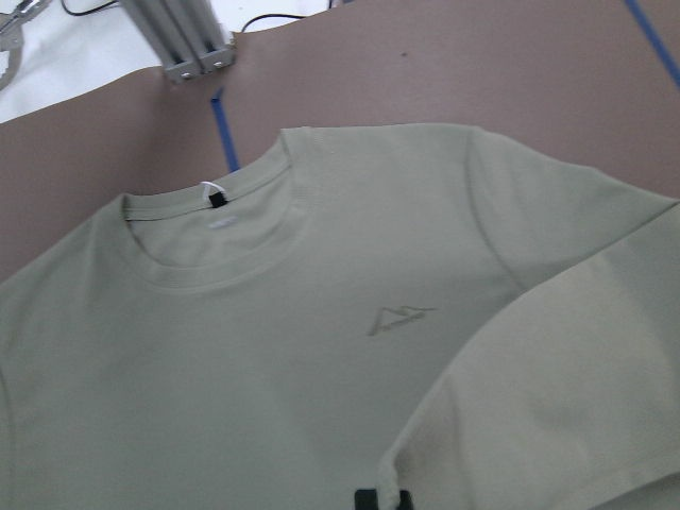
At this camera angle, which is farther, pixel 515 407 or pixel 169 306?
pixel 169 306

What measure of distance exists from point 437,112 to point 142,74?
293 millimetres

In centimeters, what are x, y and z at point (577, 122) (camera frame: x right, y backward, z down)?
(20.5, -42.7, -11.4)

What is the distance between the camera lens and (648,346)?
36.6 centimetres

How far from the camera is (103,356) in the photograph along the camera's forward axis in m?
0.414

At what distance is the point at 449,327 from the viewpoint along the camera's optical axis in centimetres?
38.8

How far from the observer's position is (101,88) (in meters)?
0.493

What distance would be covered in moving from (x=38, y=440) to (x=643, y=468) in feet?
1.494

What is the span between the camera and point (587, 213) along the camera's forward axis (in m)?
0.403

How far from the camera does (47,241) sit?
45.2cm

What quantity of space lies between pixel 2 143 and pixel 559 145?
1.739 feet

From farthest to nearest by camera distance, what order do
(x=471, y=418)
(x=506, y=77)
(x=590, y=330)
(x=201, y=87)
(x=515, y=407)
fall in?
1. (x=201, y=87)
2. (x=506, y=77)
3. (x=590, y=330)
4. (x=515, y=407)
5. (x=471, y=418)

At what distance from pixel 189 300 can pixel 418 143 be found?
9.51 inches

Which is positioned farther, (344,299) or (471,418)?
(344,299)

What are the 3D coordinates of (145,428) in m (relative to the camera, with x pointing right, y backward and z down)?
(-0.157, -0.392, 0.140)

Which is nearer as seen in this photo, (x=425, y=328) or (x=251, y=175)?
(x=425, y=328)

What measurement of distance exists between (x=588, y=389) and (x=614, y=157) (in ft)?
0.649

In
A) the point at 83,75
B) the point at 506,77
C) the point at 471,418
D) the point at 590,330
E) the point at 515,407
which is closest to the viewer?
the point at 471,418

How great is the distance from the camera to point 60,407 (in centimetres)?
40.5

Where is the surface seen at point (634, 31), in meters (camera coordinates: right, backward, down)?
(0.267, -0.445, -0.202)

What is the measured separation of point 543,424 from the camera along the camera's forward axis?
1.042 ft

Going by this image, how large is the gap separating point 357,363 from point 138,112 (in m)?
0.322

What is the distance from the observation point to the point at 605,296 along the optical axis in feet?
1.243
